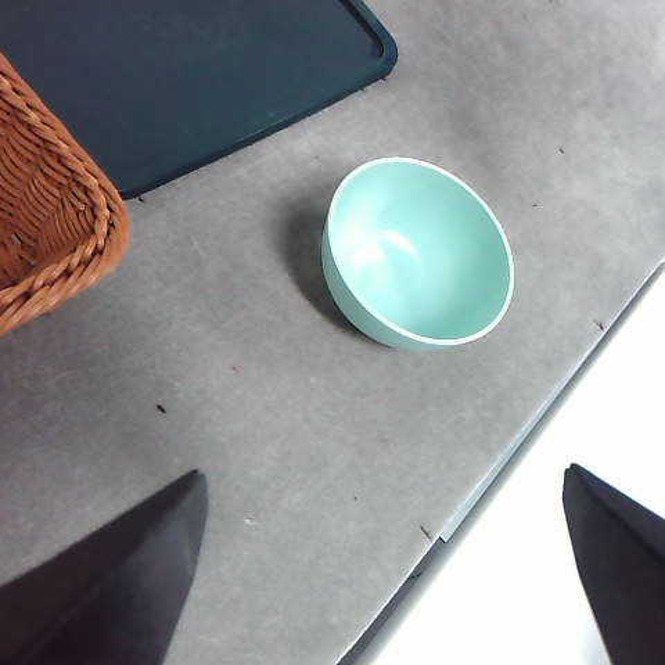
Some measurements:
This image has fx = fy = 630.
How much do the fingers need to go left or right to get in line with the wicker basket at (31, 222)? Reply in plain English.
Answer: 17.1 centimetres to the left, more or less.
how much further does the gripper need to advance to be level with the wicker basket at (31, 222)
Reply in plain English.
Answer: That'd be 19.7 centimetres.
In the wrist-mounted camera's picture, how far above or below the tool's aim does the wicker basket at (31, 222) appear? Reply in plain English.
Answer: It's 1.5 centimetres up.
